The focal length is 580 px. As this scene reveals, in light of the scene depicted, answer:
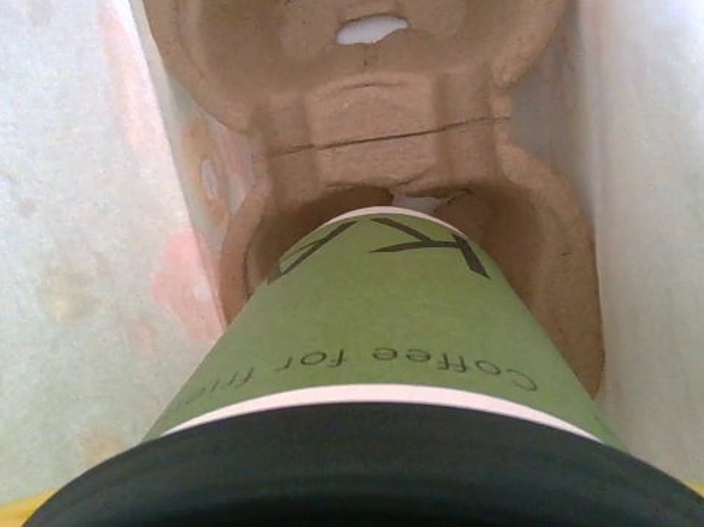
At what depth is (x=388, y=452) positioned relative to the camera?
0.169ft

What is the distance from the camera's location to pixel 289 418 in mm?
57

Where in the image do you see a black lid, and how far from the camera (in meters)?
(386, 524), 0.049 meters

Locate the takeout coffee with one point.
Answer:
[371,348]

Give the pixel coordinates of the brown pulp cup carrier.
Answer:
(342, 68)

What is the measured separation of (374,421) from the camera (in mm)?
55

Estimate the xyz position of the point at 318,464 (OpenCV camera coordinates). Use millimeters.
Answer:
(-3, 18, 51)

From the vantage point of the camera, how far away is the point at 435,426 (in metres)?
0.055

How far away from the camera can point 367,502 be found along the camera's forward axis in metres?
0.049

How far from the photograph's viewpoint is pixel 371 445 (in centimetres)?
5.3

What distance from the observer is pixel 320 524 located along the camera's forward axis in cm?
5.0

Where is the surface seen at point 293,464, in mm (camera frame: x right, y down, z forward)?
(-5, 18, 51)

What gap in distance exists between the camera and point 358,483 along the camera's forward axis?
0.049 metres

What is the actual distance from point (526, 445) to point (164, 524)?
3.4 centimetres
